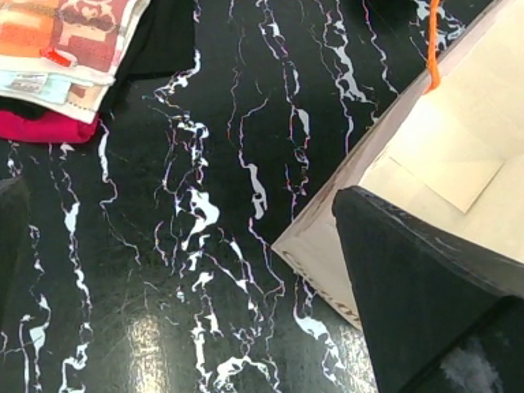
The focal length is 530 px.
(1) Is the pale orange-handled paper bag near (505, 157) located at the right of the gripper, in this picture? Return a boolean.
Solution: true
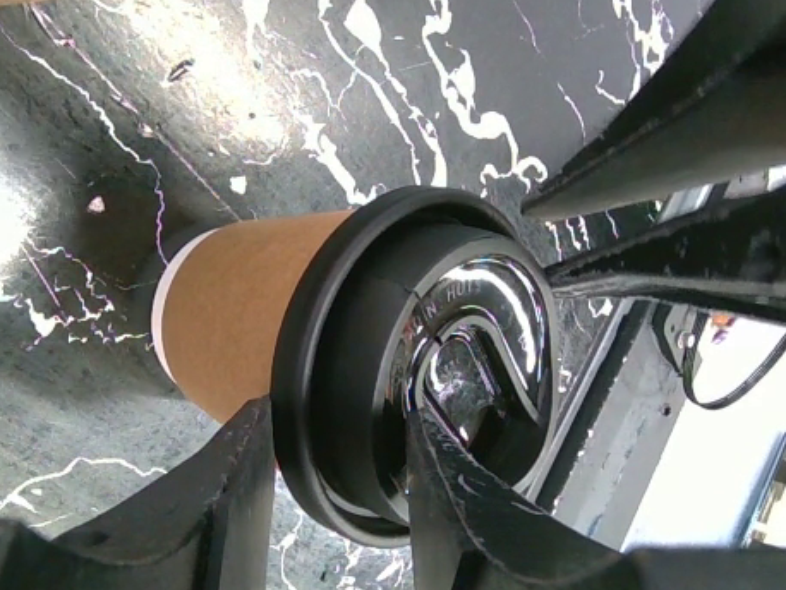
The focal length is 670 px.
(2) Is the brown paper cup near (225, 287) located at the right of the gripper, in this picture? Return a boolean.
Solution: false
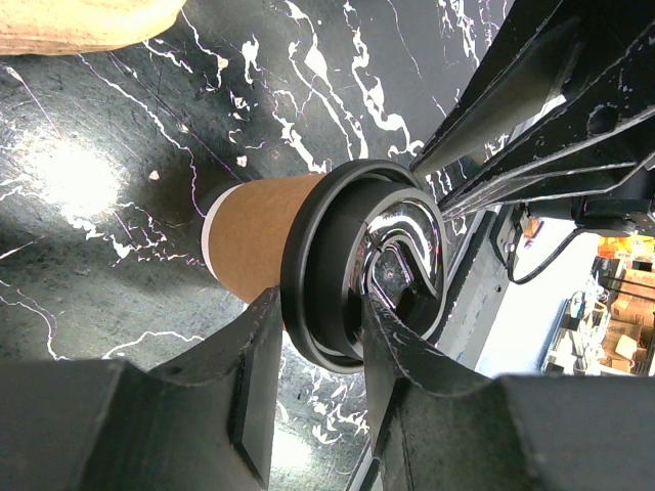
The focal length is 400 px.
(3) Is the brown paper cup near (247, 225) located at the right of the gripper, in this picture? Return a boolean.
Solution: false
